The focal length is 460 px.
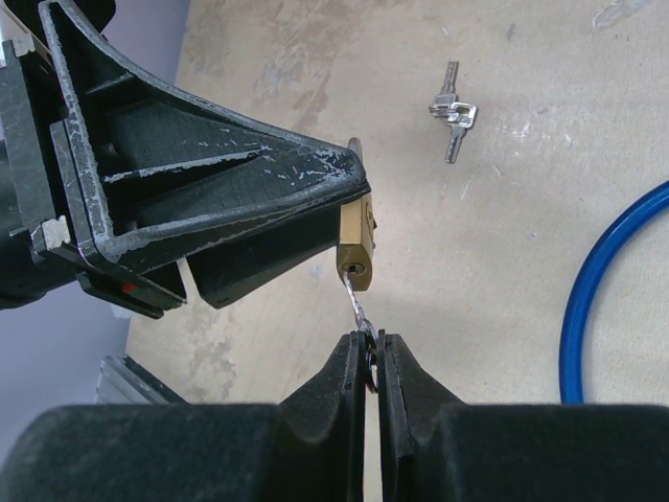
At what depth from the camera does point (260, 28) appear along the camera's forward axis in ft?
1.633

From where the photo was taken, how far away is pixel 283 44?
1.523 feet

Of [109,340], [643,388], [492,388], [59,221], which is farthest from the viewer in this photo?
[109,340]

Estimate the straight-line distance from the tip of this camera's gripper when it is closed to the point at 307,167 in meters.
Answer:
0.060

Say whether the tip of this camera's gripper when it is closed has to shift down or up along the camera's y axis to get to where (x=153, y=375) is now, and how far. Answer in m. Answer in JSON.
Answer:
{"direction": "down", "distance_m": 0.126}

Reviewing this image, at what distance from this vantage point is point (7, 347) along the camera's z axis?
23.31 inches

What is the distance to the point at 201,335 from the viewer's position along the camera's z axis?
1.680ft

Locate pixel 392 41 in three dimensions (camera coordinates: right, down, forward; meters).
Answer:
(0.047, -0.168, 0.362)

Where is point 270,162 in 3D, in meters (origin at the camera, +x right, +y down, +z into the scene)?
(-0.021, -0.030, 0.156)

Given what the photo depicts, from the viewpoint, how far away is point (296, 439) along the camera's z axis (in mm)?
36

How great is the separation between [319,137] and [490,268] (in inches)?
8.06

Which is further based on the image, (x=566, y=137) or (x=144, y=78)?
(x=566, y=137)

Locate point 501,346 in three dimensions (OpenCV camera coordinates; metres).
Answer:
(0.103, 0.059, 0.271)

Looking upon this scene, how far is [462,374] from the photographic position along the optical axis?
0.943 ft

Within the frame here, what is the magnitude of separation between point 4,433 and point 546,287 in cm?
67.9

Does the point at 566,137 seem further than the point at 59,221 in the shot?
Yes

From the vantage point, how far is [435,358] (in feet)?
0.992

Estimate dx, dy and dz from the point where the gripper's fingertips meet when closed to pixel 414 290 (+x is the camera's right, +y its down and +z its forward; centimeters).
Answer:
(4.5, 0.0, 17.3)

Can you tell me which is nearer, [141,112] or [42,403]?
[141,112]

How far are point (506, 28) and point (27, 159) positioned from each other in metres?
0.280

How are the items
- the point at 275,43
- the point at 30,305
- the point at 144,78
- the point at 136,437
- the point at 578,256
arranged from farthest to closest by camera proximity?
1. the point at 30,305
2. the point at 275,43
3. the point at 578,256
4. the point at 144,78
5. the point at 136,437

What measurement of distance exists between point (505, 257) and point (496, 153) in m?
0.069

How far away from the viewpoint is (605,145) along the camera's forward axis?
24.1 centimetres

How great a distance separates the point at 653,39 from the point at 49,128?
0.287 metres

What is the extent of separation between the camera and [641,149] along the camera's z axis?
8.99 inches

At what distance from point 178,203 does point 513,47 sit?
245mm

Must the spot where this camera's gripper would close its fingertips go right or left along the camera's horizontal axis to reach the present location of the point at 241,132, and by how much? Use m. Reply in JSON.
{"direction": "left", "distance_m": 0.044}
